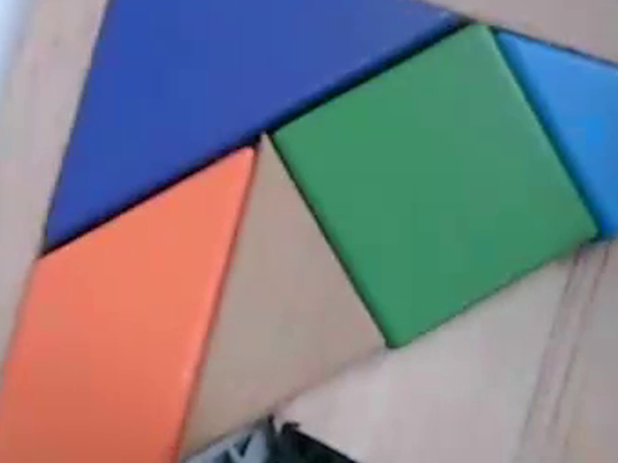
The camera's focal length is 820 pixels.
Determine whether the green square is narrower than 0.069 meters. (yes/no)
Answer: Yes.
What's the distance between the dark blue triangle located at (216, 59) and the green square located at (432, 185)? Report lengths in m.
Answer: 0.036 meters.
